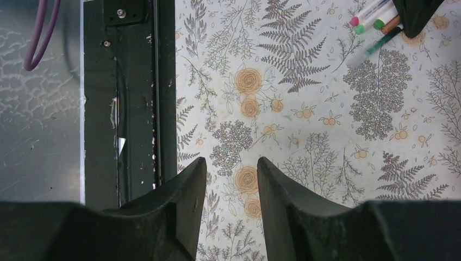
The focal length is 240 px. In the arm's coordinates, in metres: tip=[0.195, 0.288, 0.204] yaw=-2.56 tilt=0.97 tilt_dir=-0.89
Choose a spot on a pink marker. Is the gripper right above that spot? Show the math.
Pink marker: at (363, 13)
Where the gripper would land: (251, 158)
Gap right in the picture ~ 0.164 m
Gap up in the picture ~ 0.207 m
Picture right, in the arm's axes = (cos(yaw), sin(yaw)) = (cos(-2.56), sin(-2.56)) = (-0.836, -0.549)
Picture up, in the arm's axes = (-sin(yaw), cos(yaw)) = (0.549, -0.836)
Move = gap right * picture right + gap up * picture up = 0.164 * (-0.836, -0.549) + 0.207 * (0.549, -0.836) = (-0.023, -0.263) m
New position = tip + move = (0.195, 0.288) + (-0.023, -0.263) = (0.172, 0.025) m
Distance to move = sqrt((-0.023)**2 + (-0.263)**2) = 0.264 m
Lined up (within 0.02 m)? 0.264 >= 0.02, so no
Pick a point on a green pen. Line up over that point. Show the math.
Green pen: at (372, 48)
Where the gripper would land: (251, 158)
Gap right in the picture ~ 0.174 m
Gap up in the picture ~ 0.155 m
Picture right, in the arm's axes = (cos(yaw), sin(yaw)) = (cos(-2.56), sin(-2.56)) = (-0.836, -0.549)
Picture up, in the arm's axes = (-sin(yaw), cos(yaw)) = (0.549, -0.836)
Move = gap right * picture right + gap up * picture up = 0.174 * (-0.836, -0.549) + 0.155 * (0.549, -0.836) = (-0.060, -0.225) m
New position = tip + move = (0.195, 0.288) + (-0.060, -0.225) = (0.135, 0.063) m
Distance to move = sqrt((-0.060)**2 + (-0.225)**2) = 0.233 m
Lined up before the move (within 0.02 m)? 0.233 >= 0.02, so no
